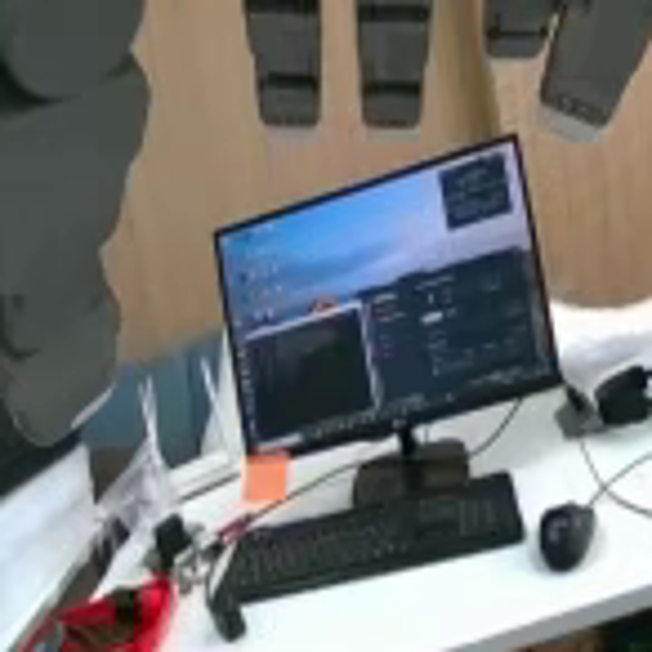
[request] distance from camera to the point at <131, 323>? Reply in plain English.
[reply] 281.6 cm, roughly.
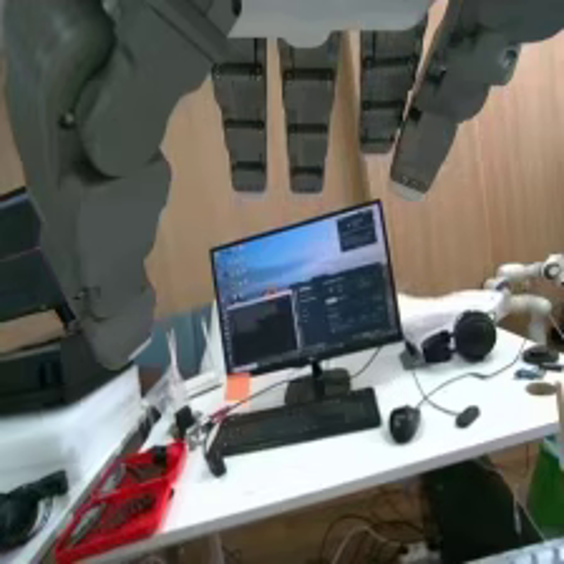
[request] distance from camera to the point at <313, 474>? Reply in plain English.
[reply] 73.4 cm, roughly.
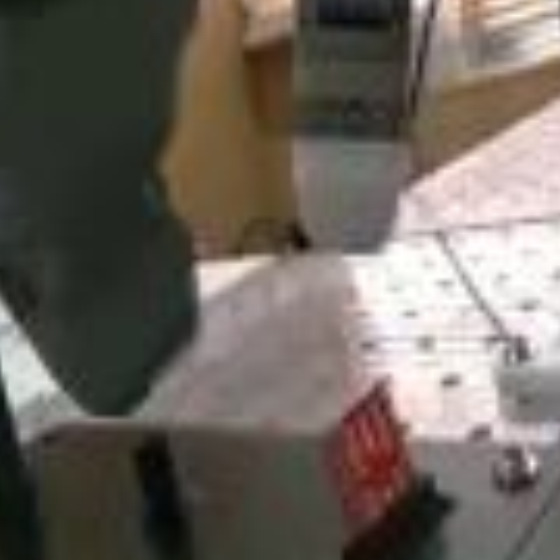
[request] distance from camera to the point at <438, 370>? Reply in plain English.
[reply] 25.5 cm, roughly.
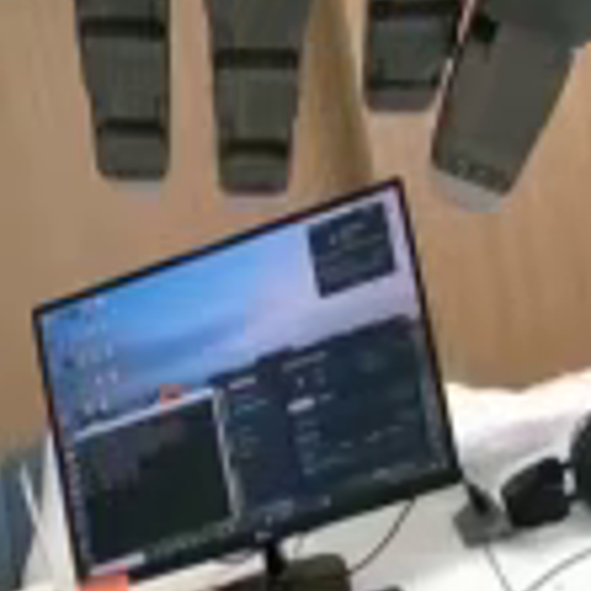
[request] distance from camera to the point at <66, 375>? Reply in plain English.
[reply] 103.0 cm, roughly.
